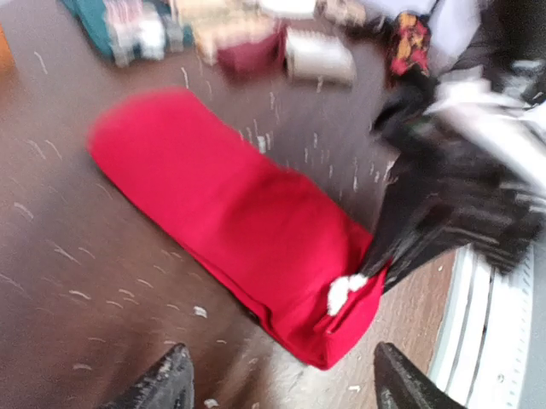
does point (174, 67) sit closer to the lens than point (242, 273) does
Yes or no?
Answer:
no
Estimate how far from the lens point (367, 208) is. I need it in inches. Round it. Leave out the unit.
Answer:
8
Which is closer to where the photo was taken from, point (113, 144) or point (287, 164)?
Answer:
point (113, 144)
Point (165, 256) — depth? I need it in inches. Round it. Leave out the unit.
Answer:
6
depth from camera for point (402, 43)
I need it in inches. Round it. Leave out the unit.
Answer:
13
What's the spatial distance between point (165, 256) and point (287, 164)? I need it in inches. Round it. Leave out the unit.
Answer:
4
